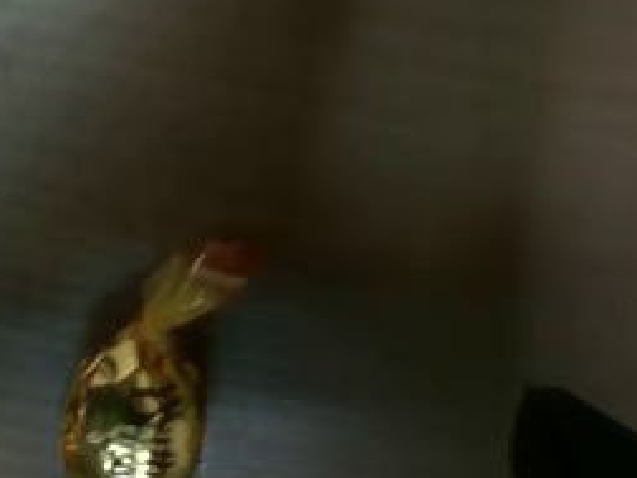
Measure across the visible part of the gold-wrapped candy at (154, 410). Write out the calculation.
Physical span ≈ 1.9 cm
Edge pixels: (73, 388), (202, 424)
Apparent span = sqrt((202 - 73)^2 + (424 - 388)^2) = 134 px
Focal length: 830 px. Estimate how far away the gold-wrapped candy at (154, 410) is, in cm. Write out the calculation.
Depth = focal length * physical span / apparent span = 830 * 1.9 / 134 = 11.8 cm
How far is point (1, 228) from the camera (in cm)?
12.4
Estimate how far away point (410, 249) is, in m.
0.124
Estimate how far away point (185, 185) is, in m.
0.122
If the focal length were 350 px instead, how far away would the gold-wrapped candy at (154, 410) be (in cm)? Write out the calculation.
Depth = focal length * physical span / apparent span = 350 * 1.9 / 134 = 5.0 cm
